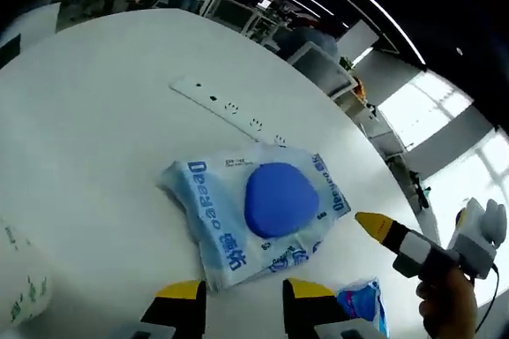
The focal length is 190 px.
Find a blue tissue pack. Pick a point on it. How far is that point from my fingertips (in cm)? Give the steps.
Where the fingertips would meet: at (246, 266), depth ≈ 12.4 cm
Blue tissue pack: at (210, 184), depth ≈ 17.3 cm
Forward = object depth - fingertip depth = 17.3 - 12.4 = 4.9 cm
Right of the fingertips ≈ -3.5 cm
Down from the fingertips ≈ -6.0 cm
Distance = sqrt(forward^2 + right^2 + down^2) = sqrt(4.9^2 + (-3.5)^2 + (-6.0)^2) = 8.5 cm
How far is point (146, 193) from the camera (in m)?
0.157
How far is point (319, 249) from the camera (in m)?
0.252
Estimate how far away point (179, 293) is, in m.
0.082
